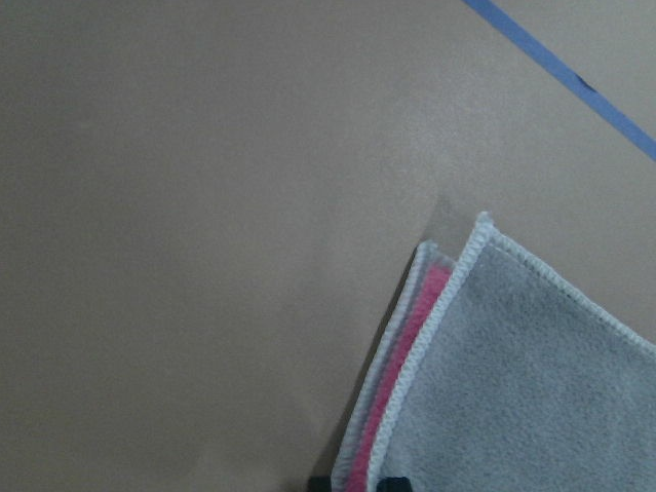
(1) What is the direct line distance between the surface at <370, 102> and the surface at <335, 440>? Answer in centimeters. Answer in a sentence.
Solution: The distance separating the surface at <370, 102> and the surface at <335, 440> is roughly 12.5 cm.
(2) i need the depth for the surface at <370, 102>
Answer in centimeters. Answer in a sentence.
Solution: From where the picture was taken, the surface at <370, 102> is about 18.4 cm away.
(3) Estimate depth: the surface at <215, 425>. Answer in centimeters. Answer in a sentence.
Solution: Relative to the camera, the surface at <215, 425> sits at a depth of 15.2 cm.
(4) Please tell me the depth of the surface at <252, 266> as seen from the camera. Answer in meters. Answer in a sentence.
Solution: Relative to the camera, the surface at <252, 266> sits at a depth of 0.161 m.
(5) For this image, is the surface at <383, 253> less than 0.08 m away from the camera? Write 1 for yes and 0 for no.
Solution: 0
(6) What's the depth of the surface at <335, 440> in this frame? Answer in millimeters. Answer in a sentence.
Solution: Seen from the camera, the surface at <335, 440> lies at a depth of 165 mm.
